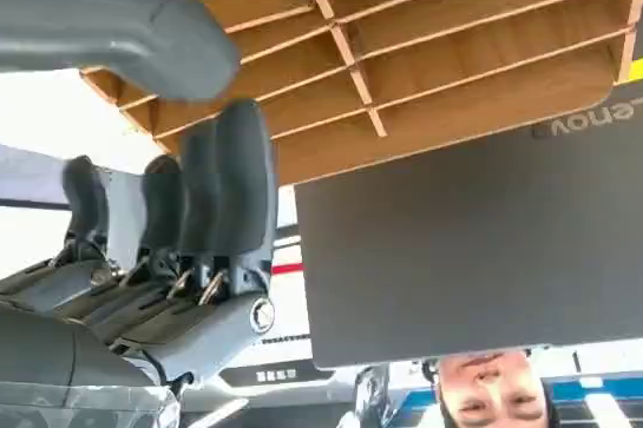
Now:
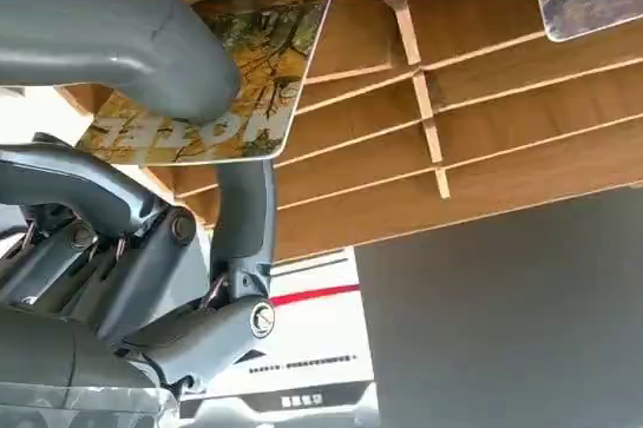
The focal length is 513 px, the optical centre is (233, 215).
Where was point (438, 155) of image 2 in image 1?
[367, 97]
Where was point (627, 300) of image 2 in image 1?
[534, 233]
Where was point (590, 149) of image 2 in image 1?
[498, 91]
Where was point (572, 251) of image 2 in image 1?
[491, 191]
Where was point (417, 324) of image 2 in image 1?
[354, 258]
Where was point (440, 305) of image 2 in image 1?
[376, 241]
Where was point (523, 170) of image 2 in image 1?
[442, 111]
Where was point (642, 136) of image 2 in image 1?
[541, 80]
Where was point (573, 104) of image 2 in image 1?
[481, 48]
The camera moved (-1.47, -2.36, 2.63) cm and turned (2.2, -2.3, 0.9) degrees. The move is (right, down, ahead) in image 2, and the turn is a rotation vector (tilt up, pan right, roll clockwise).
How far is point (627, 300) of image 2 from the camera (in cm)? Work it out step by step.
Same point in image 1: (534, 233)
Lens distortion: small
Corrected for the turn = (534, 233) rotated by (-2.2, 2.3, -0.9) degrees = (563, 248)
Shift in x = 563 - 627 = -64 px
Pixels from centre = 563 - 233 = 330 px
Depth = (focal length · move right - pixels from centre · move ahead) / shift = (513 · (-1.47) - 330 · 2.63) / (-64) = (-754.11 - 867.9) / (-64) = -1622.01 / (-64) = 25.3 cm
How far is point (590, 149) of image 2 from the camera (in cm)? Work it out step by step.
Same point in image 1: (498, 91)
Lens distortion: small
Corrected for the turn = (498, 91) rotated by (-2.2, 2.3, -0.9) degrees = (520, 105)
Shift in x = 520 - 590 = -70 px
Pixels from centre = 520 - 233 = 287 px
Depth = (focal length · move right - pixels from centre · move ahead) / shift = (513 · (-1.47) - 287 · 2.63) / (-70) = (-754.11 - 754.81) / (-70) = -1508.92 / (-70) = 21.6 cm
